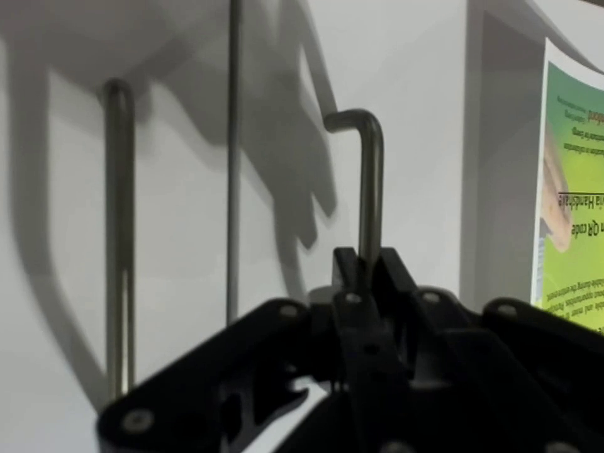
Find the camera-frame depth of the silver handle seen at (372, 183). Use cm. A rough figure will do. About 16 cm
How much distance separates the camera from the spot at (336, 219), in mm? About 185 mm
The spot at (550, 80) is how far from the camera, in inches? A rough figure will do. About 8 in
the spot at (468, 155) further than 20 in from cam No
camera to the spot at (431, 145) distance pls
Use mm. About 207 mm
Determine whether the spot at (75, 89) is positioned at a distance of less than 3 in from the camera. No
